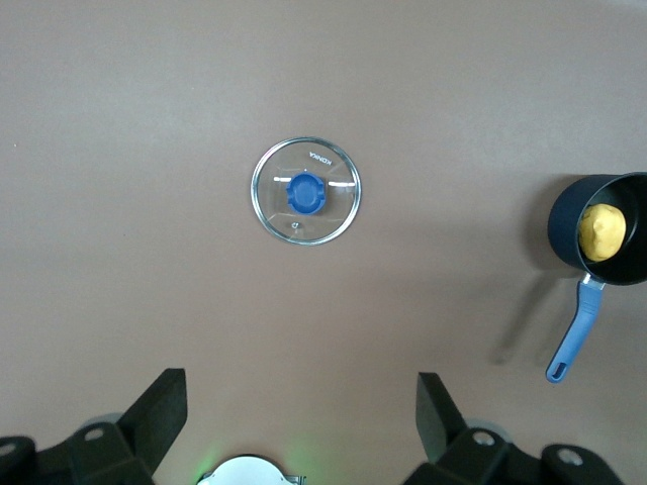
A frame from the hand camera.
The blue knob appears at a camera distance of 57.4 centimetres.
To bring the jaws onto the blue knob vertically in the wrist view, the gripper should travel 11.0 centimetres up.
